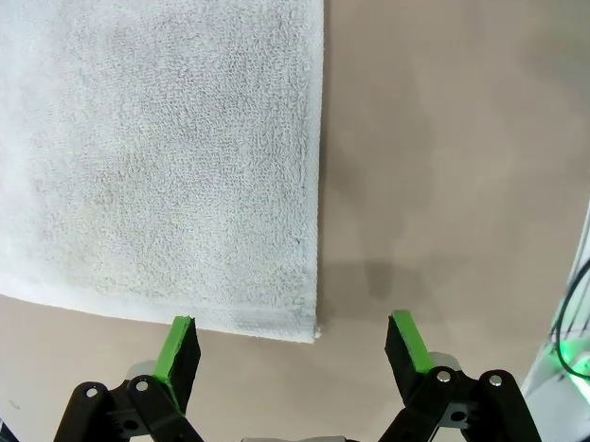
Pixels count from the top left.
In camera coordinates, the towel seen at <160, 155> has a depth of 14.1 cm.
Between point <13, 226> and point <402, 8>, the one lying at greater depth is point <13, 226>.
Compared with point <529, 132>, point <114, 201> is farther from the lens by 3.3 cm.
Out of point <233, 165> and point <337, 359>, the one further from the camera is point <337, 359>.
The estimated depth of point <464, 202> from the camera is 13.4 cm.
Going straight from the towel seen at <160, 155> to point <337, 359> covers 13.3 cm.
